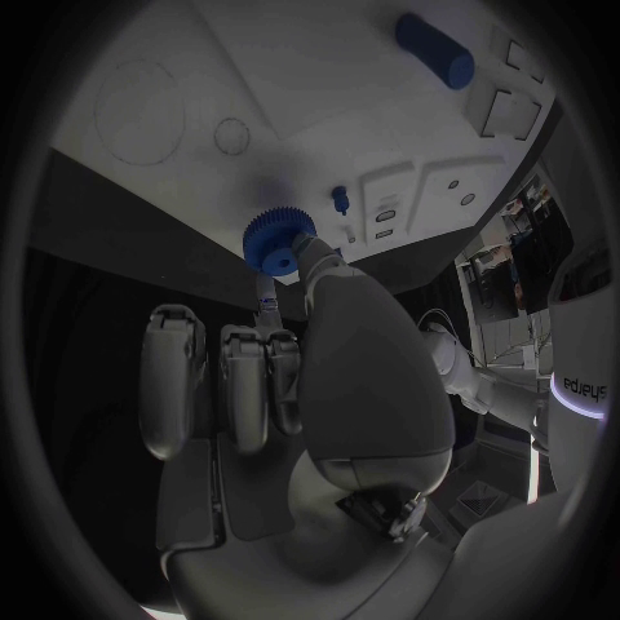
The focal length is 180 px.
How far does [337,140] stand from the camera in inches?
3.98

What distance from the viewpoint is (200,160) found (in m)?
0.090

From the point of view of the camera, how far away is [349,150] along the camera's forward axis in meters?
0.110

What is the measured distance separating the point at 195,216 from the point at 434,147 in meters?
0.223

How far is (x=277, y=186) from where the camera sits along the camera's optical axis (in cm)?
13.2

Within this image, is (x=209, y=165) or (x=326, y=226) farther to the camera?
(x=326, y=226)

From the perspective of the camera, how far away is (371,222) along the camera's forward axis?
0.620 ft

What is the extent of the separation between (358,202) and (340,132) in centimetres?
7.7

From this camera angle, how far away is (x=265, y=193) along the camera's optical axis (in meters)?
0.135

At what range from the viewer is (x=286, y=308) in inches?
20.63

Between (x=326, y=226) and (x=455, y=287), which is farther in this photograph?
(x=455, y=287)

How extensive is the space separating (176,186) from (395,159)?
0.182 metres

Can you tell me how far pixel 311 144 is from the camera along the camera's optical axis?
0.102 metres

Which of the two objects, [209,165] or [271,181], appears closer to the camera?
[209,165]

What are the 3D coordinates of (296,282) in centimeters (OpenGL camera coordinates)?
(-2.0, 4.4, -34.7)

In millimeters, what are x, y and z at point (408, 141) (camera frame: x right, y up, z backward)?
(83, 109, -100)

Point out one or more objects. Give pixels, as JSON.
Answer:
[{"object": "board", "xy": [299, 79]}]

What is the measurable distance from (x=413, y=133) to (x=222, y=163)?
147 millimetres
